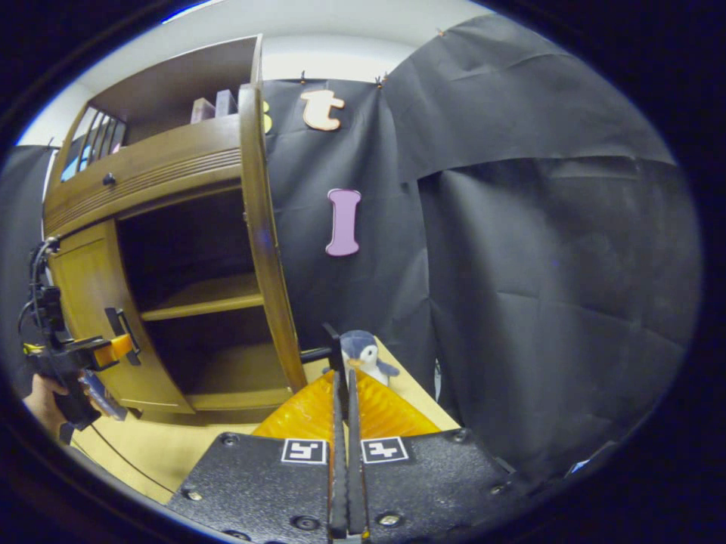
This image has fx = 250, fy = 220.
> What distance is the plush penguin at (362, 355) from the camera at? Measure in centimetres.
About 49.8cm from the camera.
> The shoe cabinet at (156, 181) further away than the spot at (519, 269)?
no
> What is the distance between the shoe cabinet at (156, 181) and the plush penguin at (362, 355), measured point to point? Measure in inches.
About 21.8in, straight-line.
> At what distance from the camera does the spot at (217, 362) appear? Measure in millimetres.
Estimated at 591mm.
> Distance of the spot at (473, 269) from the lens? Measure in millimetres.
It's 669mm away.
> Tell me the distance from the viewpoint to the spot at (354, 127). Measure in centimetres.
About 91.8cm from the camera.
